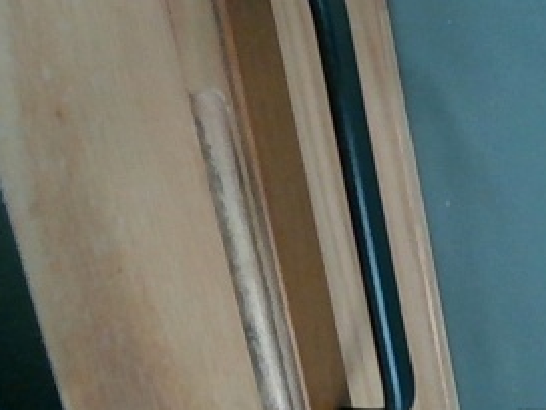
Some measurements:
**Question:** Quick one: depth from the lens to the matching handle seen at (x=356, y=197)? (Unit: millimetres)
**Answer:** 246 mm

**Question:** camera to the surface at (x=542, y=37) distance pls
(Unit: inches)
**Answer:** 13.0 in

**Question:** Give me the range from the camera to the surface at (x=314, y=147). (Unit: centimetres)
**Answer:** 28.4 cm

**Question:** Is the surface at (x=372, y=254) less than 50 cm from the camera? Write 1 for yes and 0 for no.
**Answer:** 1

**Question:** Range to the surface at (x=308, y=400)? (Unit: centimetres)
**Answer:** 27.1 cm

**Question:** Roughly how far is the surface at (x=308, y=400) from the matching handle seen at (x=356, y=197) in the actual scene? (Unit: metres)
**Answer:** 0.075 m

